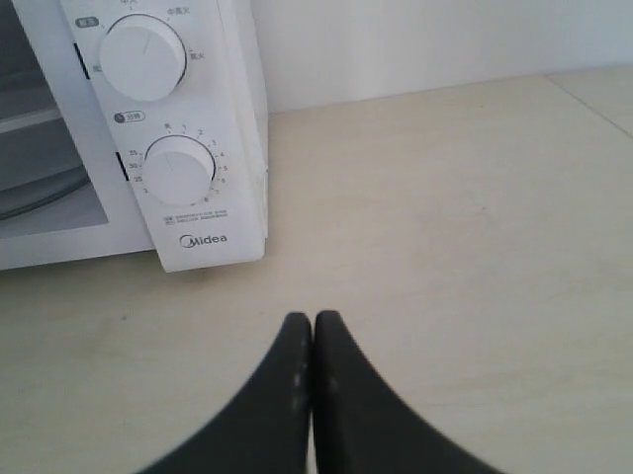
closest between the spot at <546, 395> and the spot at <244, 270>: The spot at <546, 395>.
farther from camera (the spot at <630, 344> vs the spot at <462, 118>): The spot at <462, 118>.
the spot at <527, 304> distance from lens: 13.5 inches.
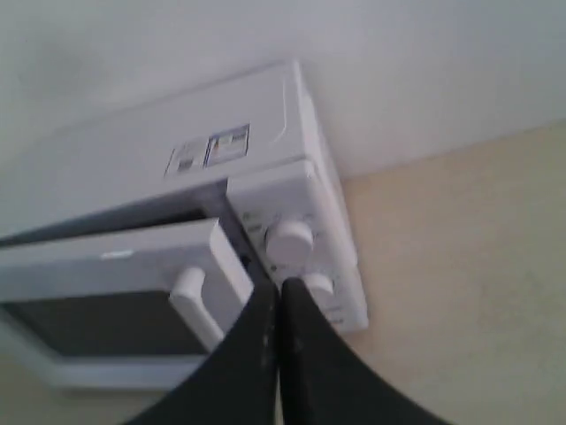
closest between the spot at <120, 167> and the spot at <395, 127>: The spot at <120, 167>.
farther from camera (the spot at <30, 48> vs the spot at <419, 322>): The spot at <30, 48>.
the spot at <386, 162> distance from lens: 29.5 inches.
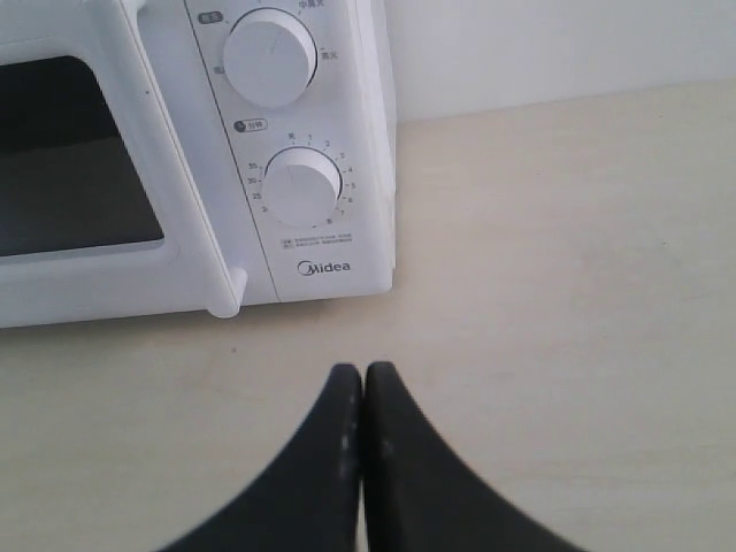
closest between the spot at <505, 228> and the spot at <207, 224>: The spot at <207, 224>.
farther from camera (the spot at <263, 21> vs the spot at <452, 430>): The spot at <452, 430>.
the spot at <629, 97> distance from lens: 24.6 inches.
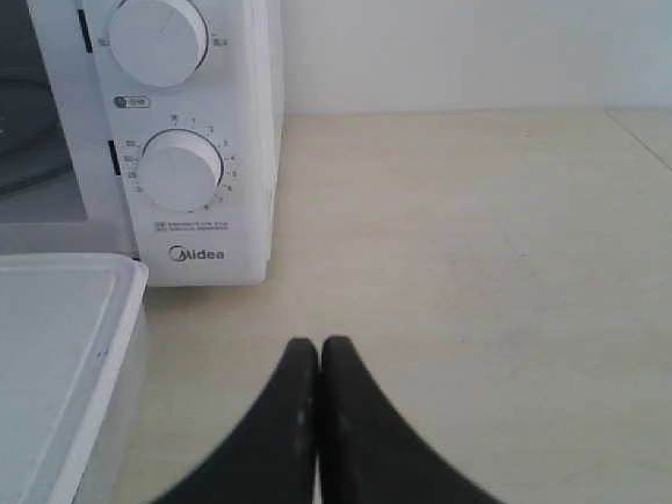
closest between the spot at <436, 0> and the spot at <471, 432>: The spot at <471, 432>.
farther from camera (the spot at <179, 119> vs the spot at <339, 122>): The spot at <339, 122>.
the spot at <647, 85> distance from lens: 25.9 inches.
